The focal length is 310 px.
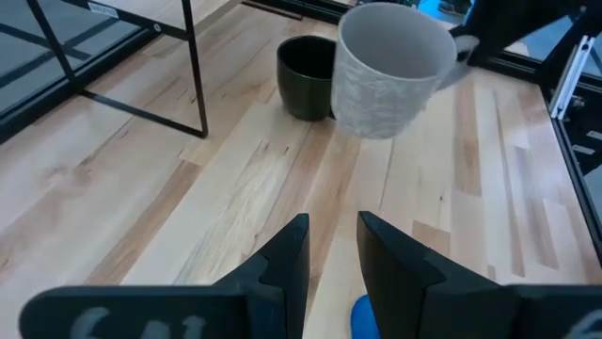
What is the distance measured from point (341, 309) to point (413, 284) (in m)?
0.257

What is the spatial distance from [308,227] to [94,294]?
0.067 m

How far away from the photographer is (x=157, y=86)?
46.3 cm

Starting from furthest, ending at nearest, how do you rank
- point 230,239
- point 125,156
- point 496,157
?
point 496,157, point 125,156, point 230,239

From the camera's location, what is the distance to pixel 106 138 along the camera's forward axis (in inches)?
15.19

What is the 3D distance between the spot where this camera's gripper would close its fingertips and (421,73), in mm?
245

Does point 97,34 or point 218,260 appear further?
point 97,34

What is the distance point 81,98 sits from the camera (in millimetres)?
424

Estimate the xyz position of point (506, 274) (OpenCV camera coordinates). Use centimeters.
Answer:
(23.2, 11.6, 34.5)

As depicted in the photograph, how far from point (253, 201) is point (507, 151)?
0.411 metres

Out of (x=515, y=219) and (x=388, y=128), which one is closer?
(x=388, y=128)

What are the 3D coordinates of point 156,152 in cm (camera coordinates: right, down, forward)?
(-18.6, -2.6, 38.3)

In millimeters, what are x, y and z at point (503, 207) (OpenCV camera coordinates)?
(269, 47, 407)

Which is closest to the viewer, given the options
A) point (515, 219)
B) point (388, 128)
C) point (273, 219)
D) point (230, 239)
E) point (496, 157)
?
point (388, 128)

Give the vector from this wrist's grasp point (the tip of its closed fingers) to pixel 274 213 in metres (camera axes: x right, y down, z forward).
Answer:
(-0.044, 0.028, 0.243)

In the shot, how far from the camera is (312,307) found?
29.3cm

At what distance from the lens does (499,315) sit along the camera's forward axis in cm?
3.9

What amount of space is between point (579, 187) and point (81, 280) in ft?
2.134

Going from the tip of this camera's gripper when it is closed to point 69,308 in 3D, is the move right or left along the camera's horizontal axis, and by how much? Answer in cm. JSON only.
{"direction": "left", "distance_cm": 3.8}

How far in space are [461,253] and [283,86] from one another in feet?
1.007

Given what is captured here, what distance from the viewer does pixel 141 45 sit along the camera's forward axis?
0.520 m

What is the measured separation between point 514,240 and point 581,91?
0.460 meters

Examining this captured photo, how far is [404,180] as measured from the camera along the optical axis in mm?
414

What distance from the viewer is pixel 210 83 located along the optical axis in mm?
485

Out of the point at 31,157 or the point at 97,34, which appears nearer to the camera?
the point at 31,157

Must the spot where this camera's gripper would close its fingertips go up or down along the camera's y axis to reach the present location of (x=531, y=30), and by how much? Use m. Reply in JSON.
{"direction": "up", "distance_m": 0.136}

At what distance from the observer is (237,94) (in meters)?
0.478
